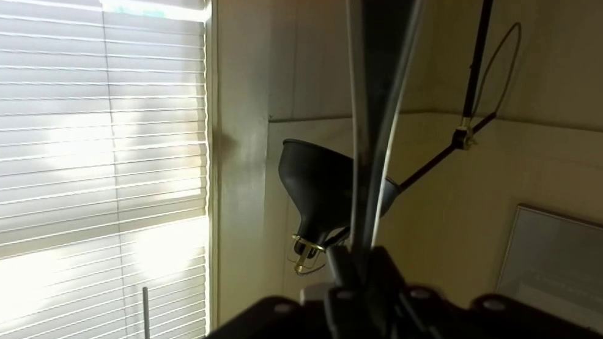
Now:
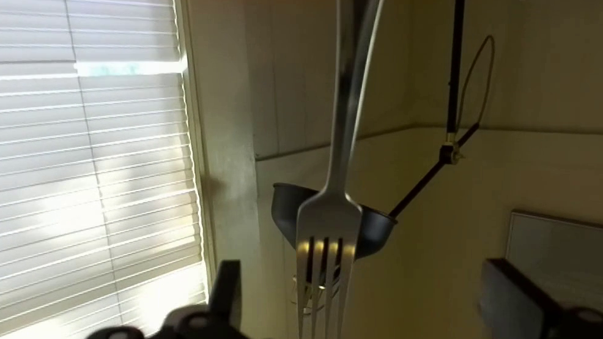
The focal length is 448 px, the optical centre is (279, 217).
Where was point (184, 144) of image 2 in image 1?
[200, 95]
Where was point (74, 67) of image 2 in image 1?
[100, 0]
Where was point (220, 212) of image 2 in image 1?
[228, 168]
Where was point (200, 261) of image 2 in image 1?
[204, 215]
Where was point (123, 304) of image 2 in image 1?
[124, 246]
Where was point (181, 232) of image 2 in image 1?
[188, 183]
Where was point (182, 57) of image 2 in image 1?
[207, 6]
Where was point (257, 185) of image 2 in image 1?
[267, 146]
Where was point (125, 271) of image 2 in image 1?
[129, 213]
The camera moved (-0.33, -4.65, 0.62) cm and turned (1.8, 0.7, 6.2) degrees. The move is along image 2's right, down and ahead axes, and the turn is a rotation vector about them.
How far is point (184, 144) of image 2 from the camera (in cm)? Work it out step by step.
Match in image 1: (200, 95)
Lens distortion: small
With the camera's turn undone = (200, 95) rotated by (-1.8, -0.7, -6.2) degrees = (183, 119)
Disparity in y = 119 - 144 = -25 px
Pixels from centre = 119 - 217 = -98 px
Depth = (focal length * move down - pixels from centre * move ahead) / disparity = (448 * (-4.65) - (-98) * 0.62) / (-25) = (-2083.2 - (-60.76)) / (-25) = -2022.44 / (-25) = 80.9 cm
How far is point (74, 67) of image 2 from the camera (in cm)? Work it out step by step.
Match in image 1: (100, 0)
Lens distortion: small
With the camera's turn undone = (100, 0) rotated by (-1.8, -0.7, -6.2) degrees = (75, 37)
Disparity in y = 37 - 67 = -30 px
Pixels from centre = 37 - 217 = -180 px
Depth = (focal length * move down - pixels from centre * move ahead) / disparity = (448 * (-4.65) - (-180) * 0.62) / (-30) = (-2083.2 - (-111.6)) / (-30) = -1971.6 / (-30) = 65.7 cm
